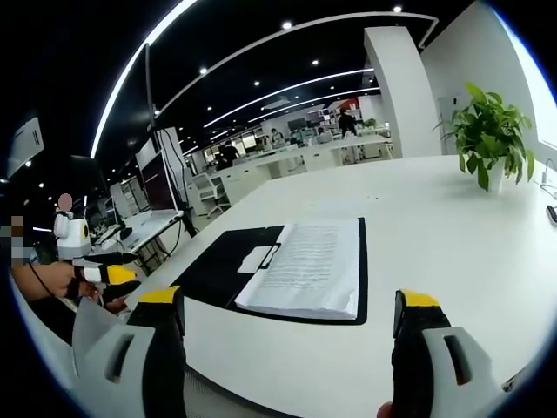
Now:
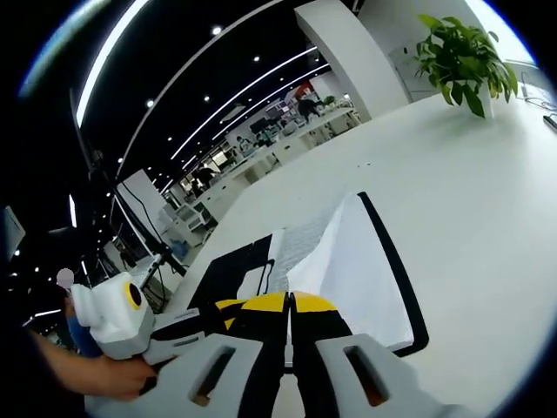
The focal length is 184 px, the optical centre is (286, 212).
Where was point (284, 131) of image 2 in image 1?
[318, 138]
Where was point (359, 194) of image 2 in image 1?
[359, 218]
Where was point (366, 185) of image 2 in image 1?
[368, 214]
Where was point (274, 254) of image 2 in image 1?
[282, 240]
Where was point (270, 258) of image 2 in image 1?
[278, 241]
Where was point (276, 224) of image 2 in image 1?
[288, 219]
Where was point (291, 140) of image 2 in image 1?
[323, 150]
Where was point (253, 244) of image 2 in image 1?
[266, 228]
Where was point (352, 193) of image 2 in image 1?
[355, 216]
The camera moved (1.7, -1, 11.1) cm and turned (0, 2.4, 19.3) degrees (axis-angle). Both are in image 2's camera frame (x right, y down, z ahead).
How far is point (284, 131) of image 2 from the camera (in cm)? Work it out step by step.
Same point in image 1: (318, 138)
Lens distortion: too large to triangulate
Depth ≈ 398.6 cm
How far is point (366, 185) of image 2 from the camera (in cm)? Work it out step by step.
Same point in image 1: (368, 214)
Lens distortion: too large to triangulate
Depth ≈ 38.4 cm
